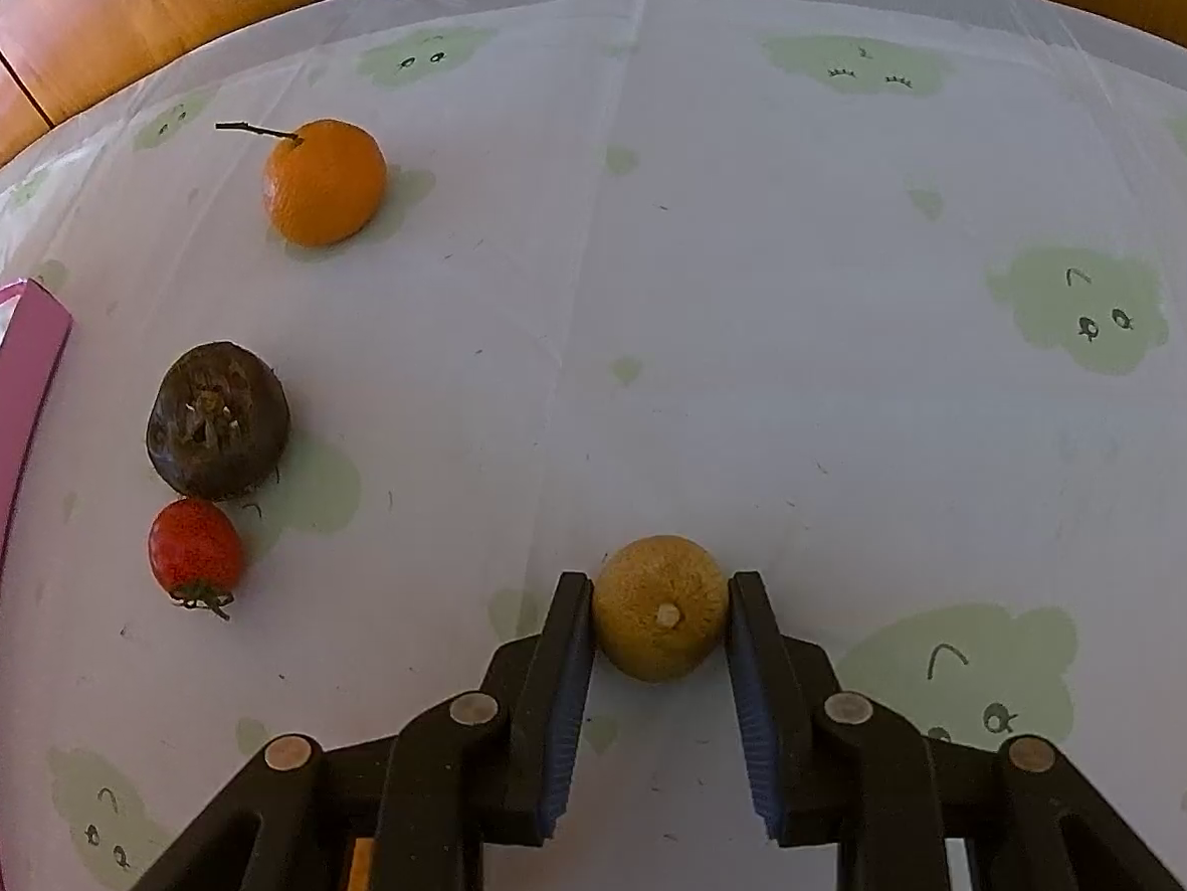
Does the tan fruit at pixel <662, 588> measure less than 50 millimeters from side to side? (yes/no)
yes
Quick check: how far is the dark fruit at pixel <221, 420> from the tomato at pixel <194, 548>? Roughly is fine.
approximately 33 millimeters
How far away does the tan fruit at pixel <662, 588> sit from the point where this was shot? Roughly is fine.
approximately 108 millimeters
